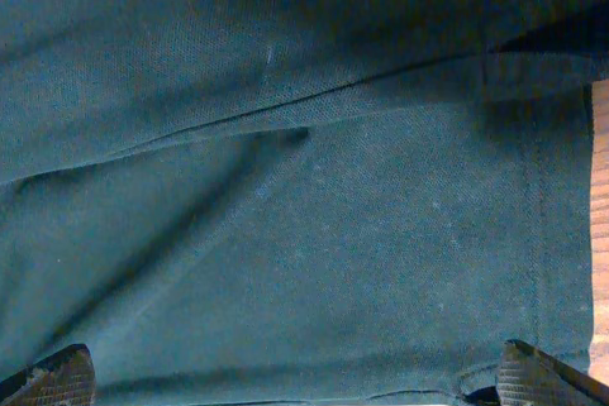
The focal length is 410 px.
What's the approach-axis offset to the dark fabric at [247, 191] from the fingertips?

78 millimeters

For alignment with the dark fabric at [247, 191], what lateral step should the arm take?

left 18 millimeters

